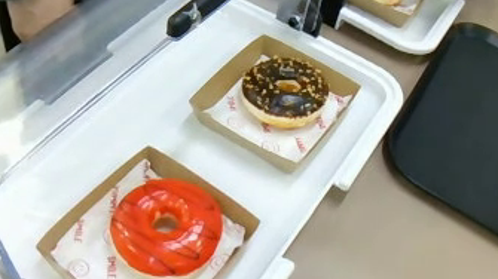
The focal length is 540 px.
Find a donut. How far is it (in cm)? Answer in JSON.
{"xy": [167, 223], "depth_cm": 45.1}
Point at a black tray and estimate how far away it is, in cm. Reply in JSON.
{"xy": [494, 134], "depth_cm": 60.5}
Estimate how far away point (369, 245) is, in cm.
49.3
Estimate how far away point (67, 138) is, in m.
0.518
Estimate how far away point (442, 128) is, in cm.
59.7
